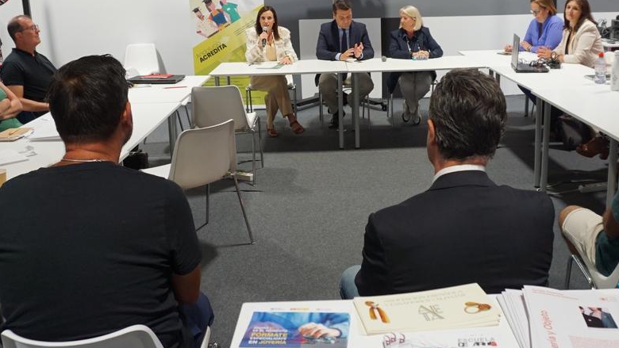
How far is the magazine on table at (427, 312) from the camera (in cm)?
128.3
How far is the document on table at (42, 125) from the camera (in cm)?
326.0
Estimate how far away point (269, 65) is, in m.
5.512
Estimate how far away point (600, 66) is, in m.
4.188
